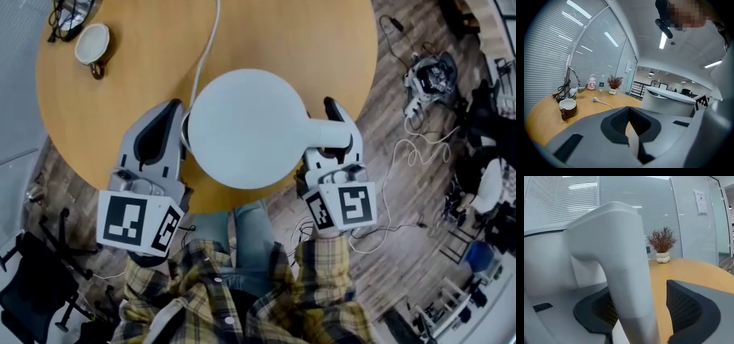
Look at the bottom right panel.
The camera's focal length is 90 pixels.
Ranking point (653, 280) and point (701, 252) by distance from the camera, which comes out farther? Point (701, 252)
Camera distance of point (657, 215)? No need to be exact. 1012mm
I'm trying to figure out if point (632, 204) or point (661, 274) is closer to the camera. Which? Point (661, 274)
Work out how far point (646, 237) is from the camera's viewpoint. No need to be exact. 1050mm
Give me the direct distance from point (701, 252) to point (632, 204). No need to be exact. 1442mm
Tell me how far into the scene point (713, 189) sits, measured from the camera. No need to be exact. 1102mm
